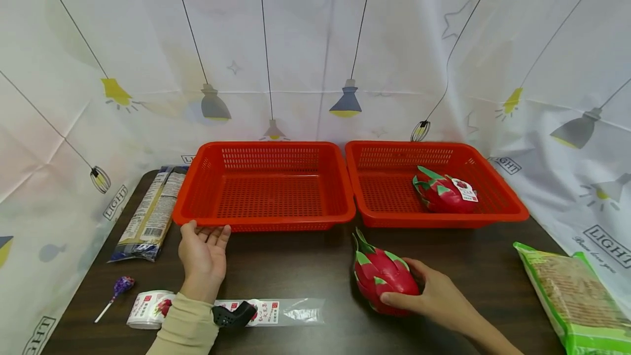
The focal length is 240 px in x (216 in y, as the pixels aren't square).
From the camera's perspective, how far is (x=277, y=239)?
0.537m

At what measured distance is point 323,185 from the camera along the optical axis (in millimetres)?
625

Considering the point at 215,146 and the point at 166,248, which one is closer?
the point at 166,248

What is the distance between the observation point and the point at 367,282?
400mm

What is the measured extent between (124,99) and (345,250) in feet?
1.963

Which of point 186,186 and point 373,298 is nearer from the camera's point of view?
point 373,298

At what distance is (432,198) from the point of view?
0.551 m

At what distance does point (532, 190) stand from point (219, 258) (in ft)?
2.485

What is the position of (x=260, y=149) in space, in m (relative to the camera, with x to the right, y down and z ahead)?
(-0.127, -0.087, 0.654)

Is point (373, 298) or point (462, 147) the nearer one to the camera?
point (373, 298)

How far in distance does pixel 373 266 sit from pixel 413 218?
0.507ft

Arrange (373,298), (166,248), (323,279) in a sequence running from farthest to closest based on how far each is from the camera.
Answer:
(166,248)
(323,279)
(373,298)

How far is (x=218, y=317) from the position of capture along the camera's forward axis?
0.351 meters

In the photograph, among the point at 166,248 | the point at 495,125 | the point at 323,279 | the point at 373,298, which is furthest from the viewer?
the point at 495,125

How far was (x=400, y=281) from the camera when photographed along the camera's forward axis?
1.269ft

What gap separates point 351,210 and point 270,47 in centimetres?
37.6

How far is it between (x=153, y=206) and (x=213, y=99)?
1.015 ft

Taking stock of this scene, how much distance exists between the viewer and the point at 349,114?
576 mm

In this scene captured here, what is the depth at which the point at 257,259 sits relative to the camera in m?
0.500

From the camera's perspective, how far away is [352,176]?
0.541 m

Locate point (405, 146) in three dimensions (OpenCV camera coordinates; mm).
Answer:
(264, -95, 649)

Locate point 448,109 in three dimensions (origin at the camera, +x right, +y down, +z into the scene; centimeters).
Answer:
(33.5, -18.2, 57.3)

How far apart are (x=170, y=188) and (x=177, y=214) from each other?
19.2cm
